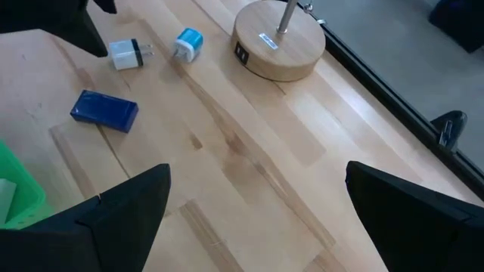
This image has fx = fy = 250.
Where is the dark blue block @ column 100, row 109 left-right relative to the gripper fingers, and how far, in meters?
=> left 0.168
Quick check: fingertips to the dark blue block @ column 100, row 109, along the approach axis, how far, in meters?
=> 0.170
